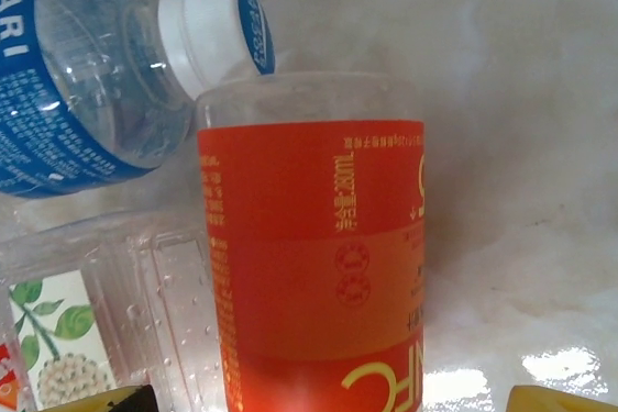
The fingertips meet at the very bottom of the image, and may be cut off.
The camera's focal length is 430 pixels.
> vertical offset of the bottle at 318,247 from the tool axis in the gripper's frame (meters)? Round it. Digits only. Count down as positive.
-0.03
